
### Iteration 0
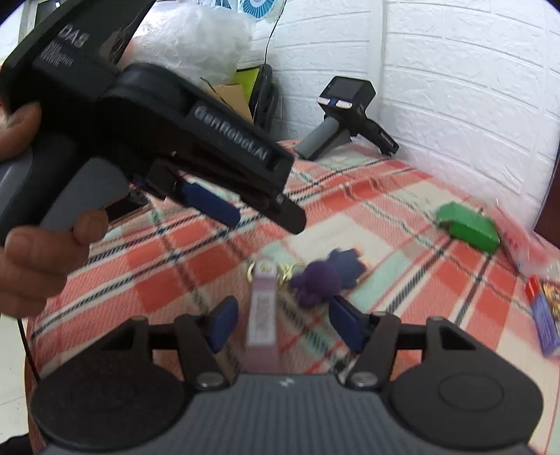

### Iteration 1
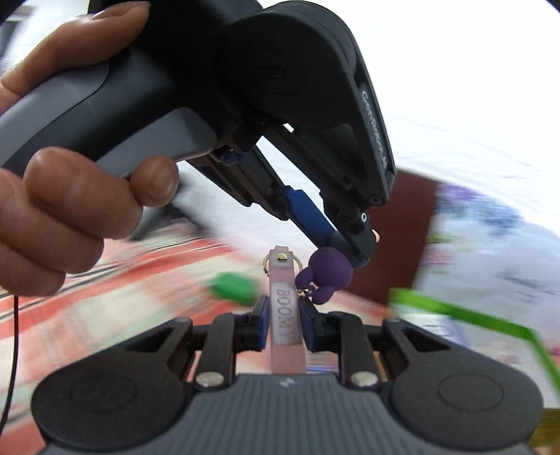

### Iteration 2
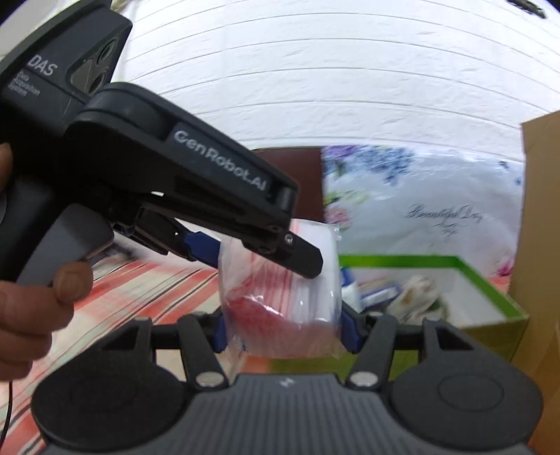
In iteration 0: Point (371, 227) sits 24.5 centimeters from the camera.
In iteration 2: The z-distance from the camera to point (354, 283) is 30.4 centimeters.
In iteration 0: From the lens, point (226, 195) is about 28.5 centimeters away.
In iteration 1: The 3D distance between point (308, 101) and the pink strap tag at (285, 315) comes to 9.7 centimeters.
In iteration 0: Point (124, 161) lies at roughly 10.0 centimeters from the camera.
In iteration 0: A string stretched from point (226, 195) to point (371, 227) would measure 16.0 centimeters.
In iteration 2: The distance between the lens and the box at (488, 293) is 26.0 centimeters.
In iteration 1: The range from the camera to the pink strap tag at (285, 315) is 12.6 centimeters.
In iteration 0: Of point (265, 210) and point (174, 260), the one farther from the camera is point (174, 260).
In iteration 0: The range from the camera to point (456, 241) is 23.3 centimeters.
